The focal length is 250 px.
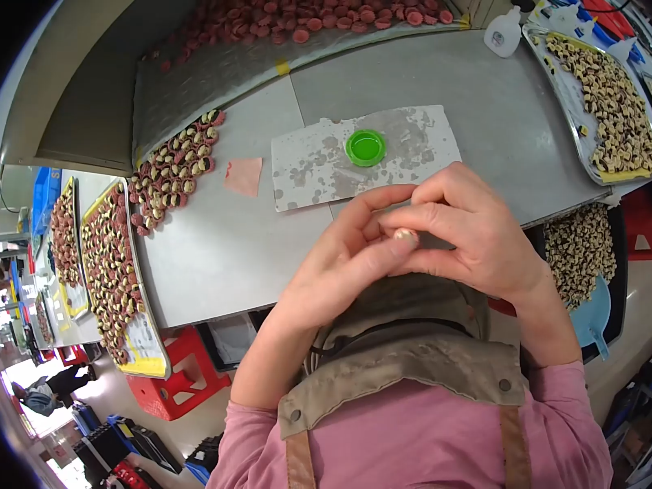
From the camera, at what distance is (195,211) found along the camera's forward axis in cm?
29.9

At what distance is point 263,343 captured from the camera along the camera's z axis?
0.752 feet

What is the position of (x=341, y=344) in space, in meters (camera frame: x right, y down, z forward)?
(0.021, 0.149, 0.356)

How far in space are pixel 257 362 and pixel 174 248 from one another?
20.0 centimetres

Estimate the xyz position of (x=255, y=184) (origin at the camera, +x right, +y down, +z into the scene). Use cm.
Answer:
(-8.2, -6.9, 27.7)

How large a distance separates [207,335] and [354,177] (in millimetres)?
833

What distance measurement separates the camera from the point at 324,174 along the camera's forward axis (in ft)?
0.801

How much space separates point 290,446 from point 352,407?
0.068 meters

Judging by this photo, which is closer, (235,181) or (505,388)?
(505,388)

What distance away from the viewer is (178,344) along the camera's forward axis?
111.1 centimetres

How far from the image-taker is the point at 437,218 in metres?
0.154

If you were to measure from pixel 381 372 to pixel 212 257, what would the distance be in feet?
0.783

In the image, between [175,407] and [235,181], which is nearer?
[235,181]

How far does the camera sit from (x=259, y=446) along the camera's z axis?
0.202m

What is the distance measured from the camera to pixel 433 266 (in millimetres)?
169

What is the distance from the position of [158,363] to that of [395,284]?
1.450 feet

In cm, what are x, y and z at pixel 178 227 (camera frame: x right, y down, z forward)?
(-20.8, -2.5, 30.9)

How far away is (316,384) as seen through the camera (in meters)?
0.214

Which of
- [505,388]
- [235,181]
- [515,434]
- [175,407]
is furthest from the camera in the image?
[175,407]

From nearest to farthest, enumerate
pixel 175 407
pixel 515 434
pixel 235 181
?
1. pixel 515 434
2. pixel 235 181
3. pixel 175 407

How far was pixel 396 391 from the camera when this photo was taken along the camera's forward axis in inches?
7.38

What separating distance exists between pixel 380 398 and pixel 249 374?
0.493 ft
